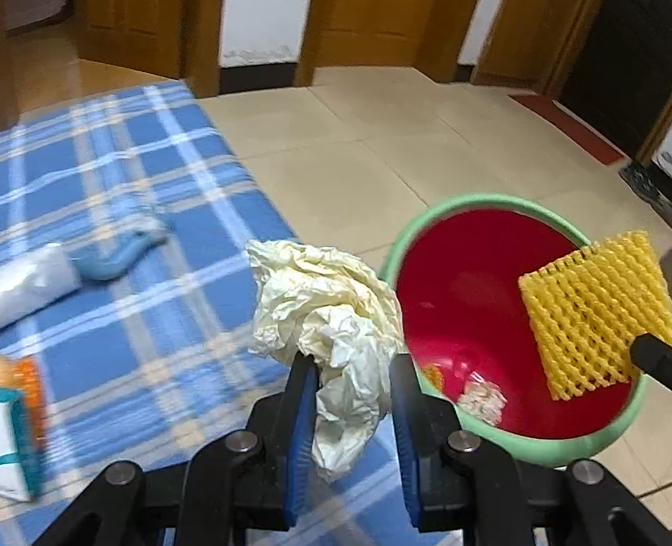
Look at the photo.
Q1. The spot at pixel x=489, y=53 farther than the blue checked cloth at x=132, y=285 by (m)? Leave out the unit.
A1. 1.84

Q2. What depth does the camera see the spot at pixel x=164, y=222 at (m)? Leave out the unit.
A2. 0.24

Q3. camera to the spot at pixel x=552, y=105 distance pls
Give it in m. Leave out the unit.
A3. 2.34

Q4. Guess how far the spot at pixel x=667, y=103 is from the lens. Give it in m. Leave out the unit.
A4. 1.71

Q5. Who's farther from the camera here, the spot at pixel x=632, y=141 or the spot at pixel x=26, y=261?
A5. spot at pixel x=632, y=141

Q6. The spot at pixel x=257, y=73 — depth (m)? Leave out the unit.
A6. 1.53

